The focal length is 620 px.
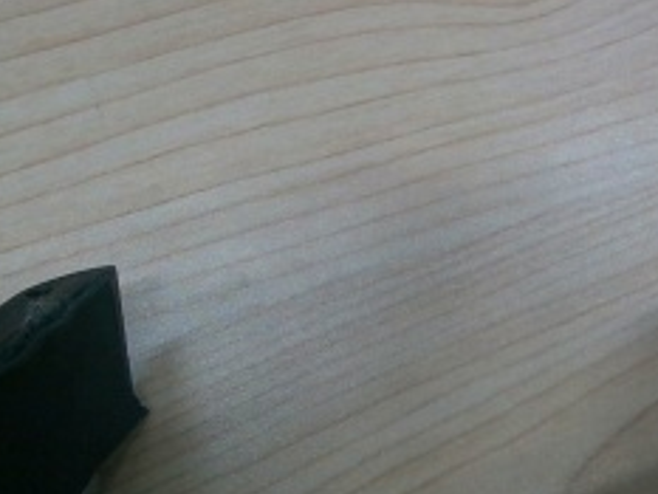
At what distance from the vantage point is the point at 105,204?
11.5 centimetres

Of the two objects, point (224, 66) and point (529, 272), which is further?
point (224, 66)

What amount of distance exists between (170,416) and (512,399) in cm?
5.3

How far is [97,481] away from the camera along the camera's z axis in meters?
0.09

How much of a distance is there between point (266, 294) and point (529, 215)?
49 millimetres

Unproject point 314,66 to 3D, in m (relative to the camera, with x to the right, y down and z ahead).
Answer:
(-0.003, -0.037, 0.127)

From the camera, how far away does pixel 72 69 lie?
0.13 m

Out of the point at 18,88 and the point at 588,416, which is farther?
the point at 18,88

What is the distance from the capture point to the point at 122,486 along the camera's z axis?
0.302 feet

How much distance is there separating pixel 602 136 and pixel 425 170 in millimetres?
35

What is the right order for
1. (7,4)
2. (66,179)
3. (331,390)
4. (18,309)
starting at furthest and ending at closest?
(7,4) → (66,179) → (331,390) → (18,309)

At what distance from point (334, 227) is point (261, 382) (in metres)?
0.03

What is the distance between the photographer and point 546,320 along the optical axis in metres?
0.10

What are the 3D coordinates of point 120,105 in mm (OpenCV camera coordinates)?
(-41, -28, 125)

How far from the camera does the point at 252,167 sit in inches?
4.59

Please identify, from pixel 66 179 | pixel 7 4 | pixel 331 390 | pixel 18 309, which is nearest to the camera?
pixel 18 309

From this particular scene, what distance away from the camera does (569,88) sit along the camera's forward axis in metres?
0.12

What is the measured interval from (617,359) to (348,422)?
0.04m

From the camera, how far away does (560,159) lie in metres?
0.11

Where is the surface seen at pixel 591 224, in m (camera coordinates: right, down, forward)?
(0.047, -0.004, 0.107)

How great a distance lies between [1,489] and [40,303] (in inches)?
0.85

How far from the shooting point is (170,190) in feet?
0.38
